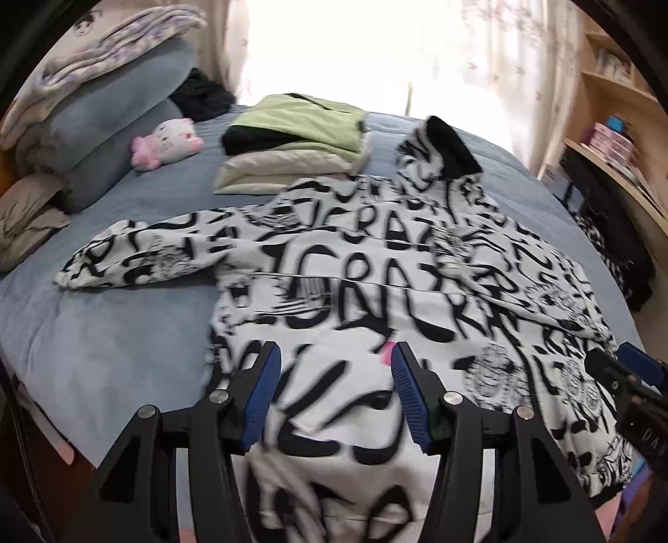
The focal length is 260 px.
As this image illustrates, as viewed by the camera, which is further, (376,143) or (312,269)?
(376,143)

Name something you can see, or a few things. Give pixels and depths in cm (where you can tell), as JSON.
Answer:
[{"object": "large white jacket", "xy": [376, 293], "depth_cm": 30.0}, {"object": "blue bed", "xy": [105, 334]}]

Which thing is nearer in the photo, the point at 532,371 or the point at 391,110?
the point at 532,371

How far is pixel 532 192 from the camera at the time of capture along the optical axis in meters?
0.639

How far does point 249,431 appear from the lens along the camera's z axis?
2.47 inches

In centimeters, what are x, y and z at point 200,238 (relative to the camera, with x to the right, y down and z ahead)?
(-16.7, -5.7, 29.0)

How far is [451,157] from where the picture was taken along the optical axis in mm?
539

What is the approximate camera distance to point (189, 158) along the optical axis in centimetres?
60.1

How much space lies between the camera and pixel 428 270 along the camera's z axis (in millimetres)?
355

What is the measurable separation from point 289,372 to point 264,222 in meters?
0.252

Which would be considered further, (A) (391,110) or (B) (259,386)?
(A) (391,110)

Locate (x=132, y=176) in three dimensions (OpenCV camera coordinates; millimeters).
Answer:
(-601, -318, 542)

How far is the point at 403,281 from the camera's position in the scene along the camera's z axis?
33.0 cm

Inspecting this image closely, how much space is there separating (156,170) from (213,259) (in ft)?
1.783

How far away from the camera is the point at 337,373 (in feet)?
0.727

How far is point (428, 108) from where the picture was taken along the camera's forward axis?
1065 millimetres

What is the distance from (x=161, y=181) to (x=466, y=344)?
2.364 feet

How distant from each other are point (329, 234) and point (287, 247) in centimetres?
6.7
